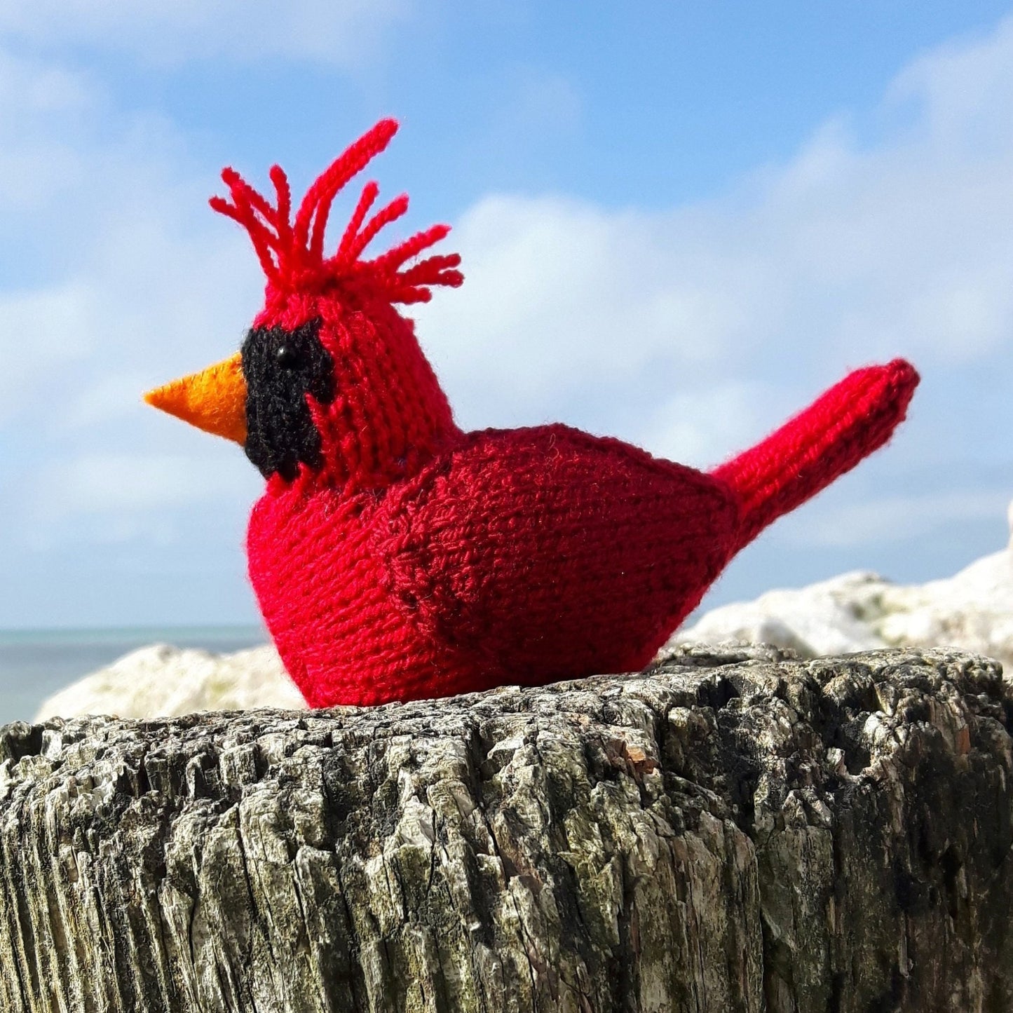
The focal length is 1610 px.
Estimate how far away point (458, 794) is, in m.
1.49
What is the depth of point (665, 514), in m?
1.83
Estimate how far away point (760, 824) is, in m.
1.57
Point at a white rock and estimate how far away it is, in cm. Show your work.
Position in the image: (177, 685)
Edge pixels: (40, 707), (287, 675)
Size in the image = sqrt((287 - 40)**2 + (707 - 675)**2) = 249 px
True size ~ 60.0 cm
Distance = focal length * true size / size in the image = 1610 * 60.0 / 249 = 388.0 cm
